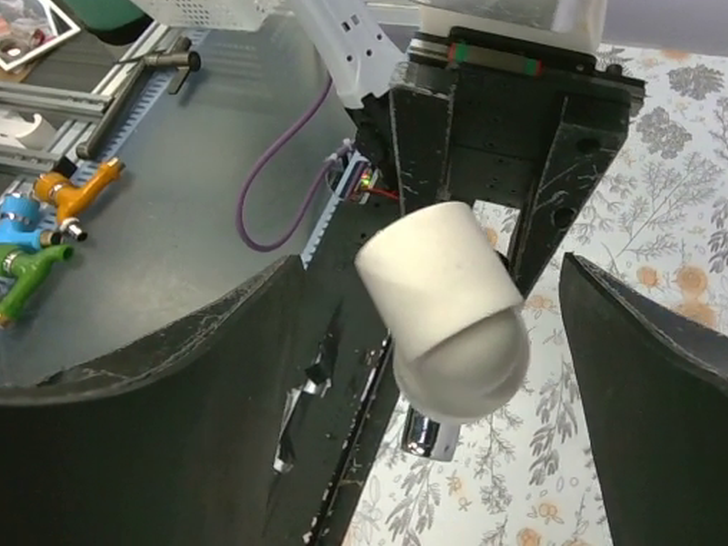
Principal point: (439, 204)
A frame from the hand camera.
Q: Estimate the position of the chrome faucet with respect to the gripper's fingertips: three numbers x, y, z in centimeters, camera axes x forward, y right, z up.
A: [6.6, -0.1, -7.3]
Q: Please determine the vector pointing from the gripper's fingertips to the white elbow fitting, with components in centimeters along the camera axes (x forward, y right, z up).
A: [-2.0, 0.2, -0.2]
